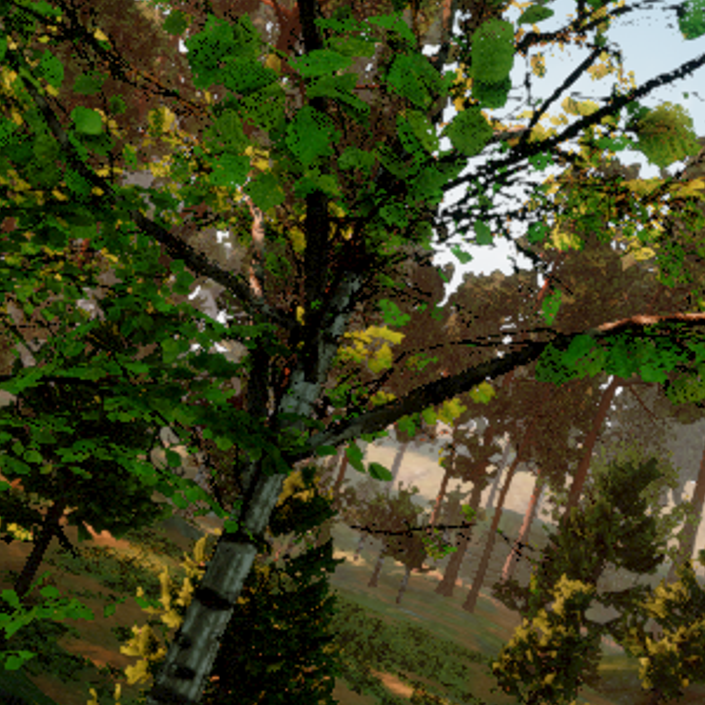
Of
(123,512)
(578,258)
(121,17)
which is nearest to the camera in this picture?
(123,512)

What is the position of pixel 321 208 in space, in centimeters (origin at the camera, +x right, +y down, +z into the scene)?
(-20, -99, 550)

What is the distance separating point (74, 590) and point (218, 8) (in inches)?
1871

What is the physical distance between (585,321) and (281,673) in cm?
4790

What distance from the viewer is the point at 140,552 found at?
28654 mm

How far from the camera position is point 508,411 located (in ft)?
175

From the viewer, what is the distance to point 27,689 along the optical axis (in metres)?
13.3

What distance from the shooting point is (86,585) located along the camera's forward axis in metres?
24.2

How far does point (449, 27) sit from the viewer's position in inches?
277

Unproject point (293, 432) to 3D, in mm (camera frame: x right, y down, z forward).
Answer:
(-449, 662, 5959)

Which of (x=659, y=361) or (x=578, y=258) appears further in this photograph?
(x=578, y=258)

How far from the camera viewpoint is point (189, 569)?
1059 cm

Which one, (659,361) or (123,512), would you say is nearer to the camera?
(659,361)

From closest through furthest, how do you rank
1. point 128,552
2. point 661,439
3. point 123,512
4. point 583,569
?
point 123,512, point 128,552, point 583,569, point 661,439

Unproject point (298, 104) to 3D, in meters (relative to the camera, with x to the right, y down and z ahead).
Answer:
(-5.27, -24.97, 81.11)

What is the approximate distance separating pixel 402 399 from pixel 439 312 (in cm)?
95

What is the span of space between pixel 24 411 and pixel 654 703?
35.3 metres

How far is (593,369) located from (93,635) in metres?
18.8

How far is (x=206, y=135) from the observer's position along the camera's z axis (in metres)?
5.30

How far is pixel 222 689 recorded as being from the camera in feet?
34.6

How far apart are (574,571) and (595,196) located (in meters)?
25.9

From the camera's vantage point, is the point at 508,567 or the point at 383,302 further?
the point at 508,567

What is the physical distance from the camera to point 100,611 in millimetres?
21918
